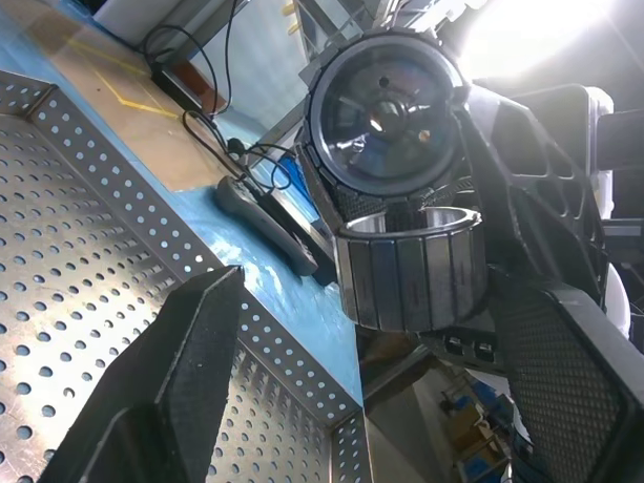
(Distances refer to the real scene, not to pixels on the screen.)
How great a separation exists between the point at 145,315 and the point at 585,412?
0.271 metres

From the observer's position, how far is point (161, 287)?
1.049ft

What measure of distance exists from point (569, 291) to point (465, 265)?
0.022 m

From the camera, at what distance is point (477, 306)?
0.319 feet

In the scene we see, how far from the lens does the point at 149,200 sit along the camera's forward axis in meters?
0.350

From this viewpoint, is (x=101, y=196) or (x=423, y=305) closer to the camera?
(x=423, y=305)

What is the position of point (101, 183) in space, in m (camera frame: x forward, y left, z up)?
(0.345, 0.188, 0.050)

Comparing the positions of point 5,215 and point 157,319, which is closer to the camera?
point 157,319

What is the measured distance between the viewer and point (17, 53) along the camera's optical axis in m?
0.409

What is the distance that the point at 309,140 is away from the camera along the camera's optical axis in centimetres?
11.3

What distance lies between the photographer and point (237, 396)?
0.993ft

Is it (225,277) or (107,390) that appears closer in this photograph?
(107,390)

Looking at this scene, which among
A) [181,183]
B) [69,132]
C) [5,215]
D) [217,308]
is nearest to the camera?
[217,308]

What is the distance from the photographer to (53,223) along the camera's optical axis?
268mm

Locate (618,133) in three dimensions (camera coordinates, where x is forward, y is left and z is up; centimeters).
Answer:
(15.7, -11.4, 4.2)

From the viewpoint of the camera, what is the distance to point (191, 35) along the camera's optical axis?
2.855ft

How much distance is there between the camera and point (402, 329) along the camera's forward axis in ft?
0.311

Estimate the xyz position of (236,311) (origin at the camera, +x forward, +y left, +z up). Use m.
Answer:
(0.100, 0.021, -0.017)

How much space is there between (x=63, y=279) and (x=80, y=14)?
67.5 centimetres

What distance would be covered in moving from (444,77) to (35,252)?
247 millimetres

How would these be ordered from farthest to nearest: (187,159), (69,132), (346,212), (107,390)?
(187,159) → (69,132) → (346,212) → (107,390)

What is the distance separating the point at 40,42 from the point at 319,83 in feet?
1.770

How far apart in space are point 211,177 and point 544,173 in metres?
0.621
